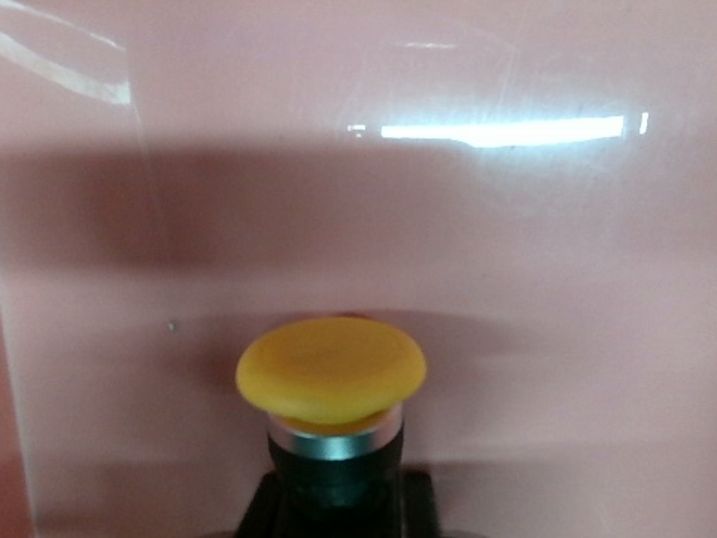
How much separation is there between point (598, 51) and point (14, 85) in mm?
133

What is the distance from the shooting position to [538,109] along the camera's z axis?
0.132m

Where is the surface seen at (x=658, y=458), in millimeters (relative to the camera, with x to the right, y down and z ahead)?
(81, 51, 150)

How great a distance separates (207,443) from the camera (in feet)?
0.507

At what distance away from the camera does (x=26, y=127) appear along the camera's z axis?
0.454ft

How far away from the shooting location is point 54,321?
149 millimetres

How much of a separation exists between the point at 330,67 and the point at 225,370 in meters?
0.079

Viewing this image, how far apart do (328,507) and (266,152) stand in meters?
0.081

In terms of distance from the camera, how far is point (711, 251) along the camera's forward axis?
137 millimetres

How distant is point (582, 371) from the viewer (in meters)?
0.145

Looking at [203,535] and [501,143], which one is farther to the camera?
[203,535]

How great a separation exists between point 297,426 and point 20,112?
97mm

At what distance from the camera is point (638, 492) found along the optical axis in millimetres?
152

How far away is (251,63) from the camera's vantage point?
0.133 m

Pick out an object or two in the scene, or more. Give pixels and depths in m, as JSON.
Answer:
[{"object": "tray wall", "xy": [424, 69], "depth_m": 0.131}]

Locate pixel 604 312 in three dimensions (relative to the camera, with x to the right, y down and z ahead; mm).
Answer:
(62, 11, 142)

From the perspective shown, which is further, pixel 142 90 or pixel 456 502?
pixel 456 502
